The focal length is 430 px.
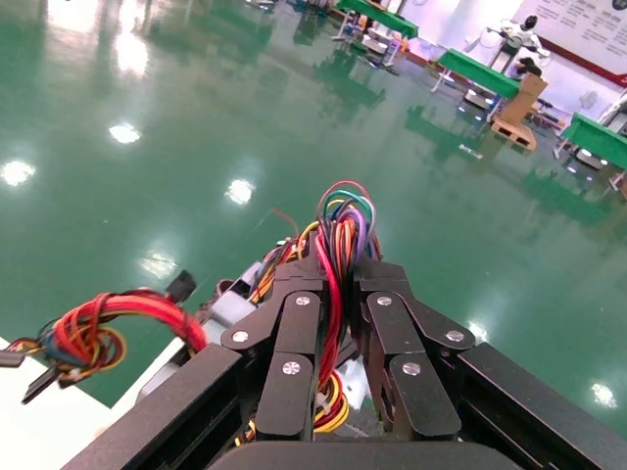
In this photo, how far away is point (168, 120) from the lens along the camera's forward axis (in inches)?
90.26

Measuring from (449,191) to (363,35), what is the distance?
9.681 ft

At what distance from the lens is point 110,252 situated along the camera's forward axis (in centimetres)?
150.7

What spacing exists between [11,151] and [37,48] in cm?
103.3

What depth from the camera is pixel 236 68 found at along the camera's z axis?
10.356 feet

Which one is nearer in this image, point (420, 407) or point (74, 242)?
point (420, 407)

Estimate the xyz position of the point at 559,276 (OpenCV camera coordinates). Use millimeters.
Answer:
(1519, 257, 2635)

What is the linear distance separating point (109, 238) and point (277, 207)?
776mm

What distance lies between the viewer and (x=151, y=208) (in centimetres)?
174.9

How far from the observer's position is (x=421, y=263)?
2215 mm

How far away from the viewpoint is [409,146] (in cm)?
326.3

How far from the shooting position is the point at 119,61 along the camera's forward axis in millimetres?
2598

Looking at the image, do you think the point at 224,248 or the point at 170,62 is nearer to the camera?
the point at 224,248

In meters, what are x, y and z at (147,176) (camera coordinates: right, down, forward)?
(-0.738, -0.259, 1.887)

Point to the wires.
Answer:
(343, 220)

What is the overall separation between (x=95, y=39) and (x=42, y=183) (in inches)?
60.72

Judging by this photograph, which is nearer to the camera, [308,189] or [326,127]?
[308,189]

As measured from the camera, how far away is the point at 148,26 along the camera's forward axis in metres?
3.150
